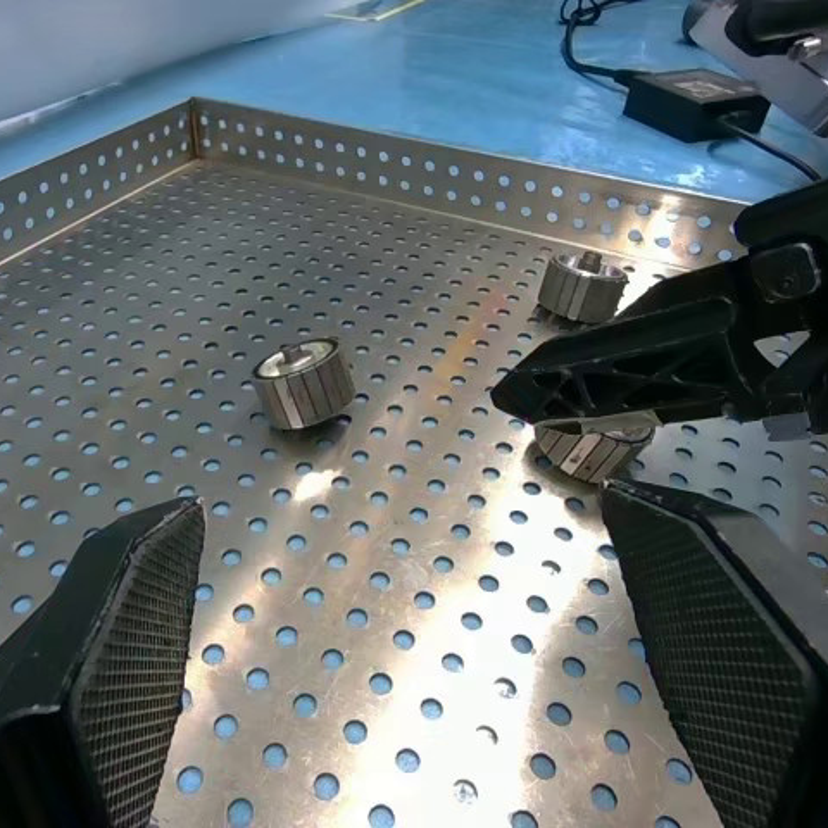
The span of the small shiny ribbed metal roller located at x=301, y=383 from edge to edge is three centimetres.
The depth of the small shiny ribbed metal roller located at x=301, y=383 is twenty-four centimetres.
